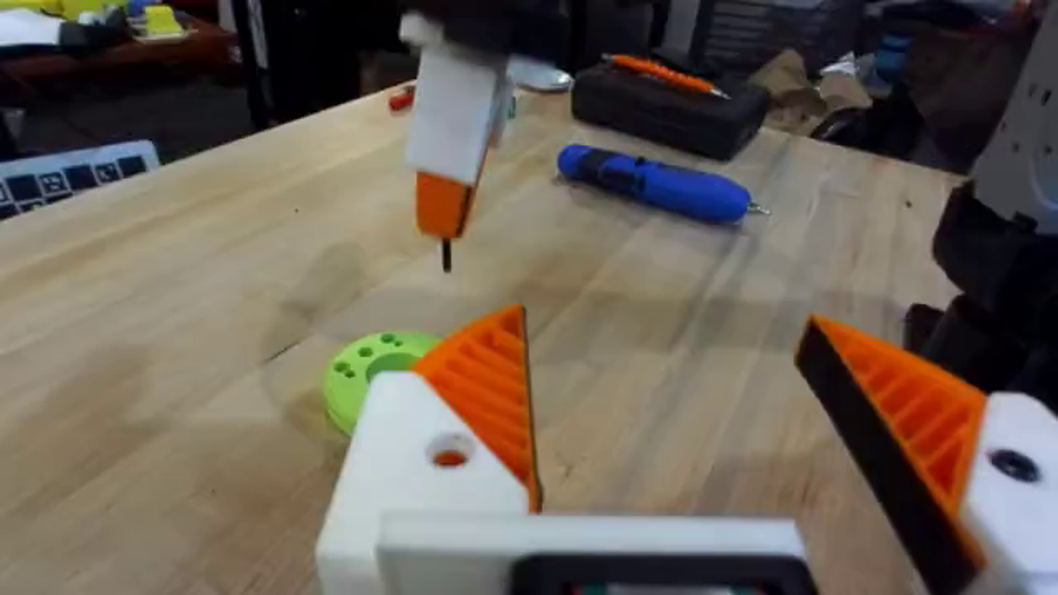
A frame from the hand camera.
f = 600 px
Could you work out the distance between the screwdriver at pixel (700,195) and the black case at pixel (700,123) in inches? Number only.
7.3
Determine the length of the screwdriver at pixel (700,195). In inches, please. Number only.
9.2
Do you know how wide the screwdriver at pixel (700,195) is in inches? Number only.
1.6
